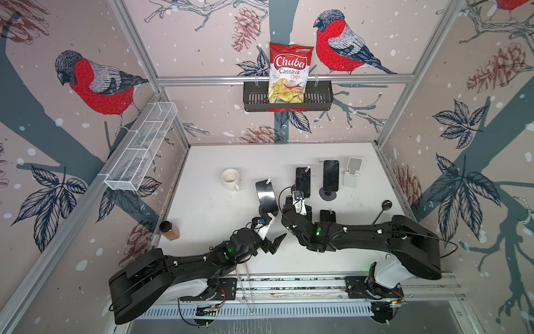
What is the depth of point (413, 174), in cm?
97.8
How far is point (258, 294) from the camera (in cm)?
73.7
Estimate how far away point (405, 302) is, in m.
0.703
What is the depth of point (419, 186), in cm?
94.2
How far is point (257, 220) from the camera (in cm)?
77.4
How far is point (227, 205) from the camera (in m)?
0.976
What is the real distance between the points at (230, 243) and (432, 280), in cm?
52.0
